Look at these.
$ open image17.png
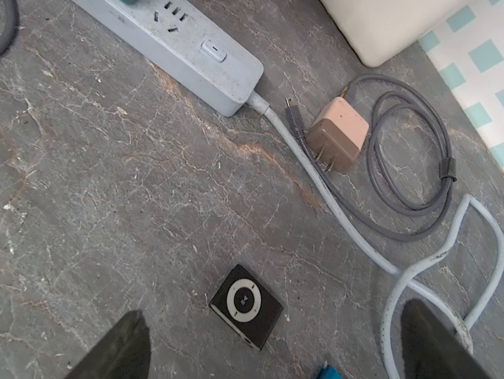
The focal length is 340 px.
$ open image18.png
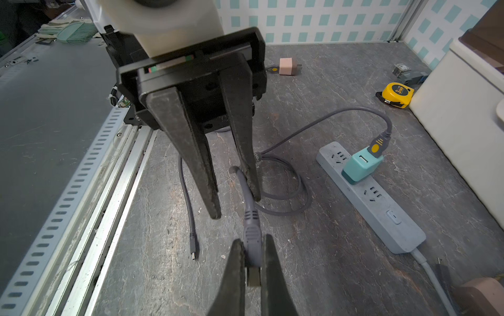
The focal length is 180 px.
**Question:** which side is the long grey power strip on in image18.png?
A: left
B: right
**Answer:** B: right

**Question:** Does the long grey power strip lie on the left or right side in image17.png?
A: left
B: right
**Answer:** A: left

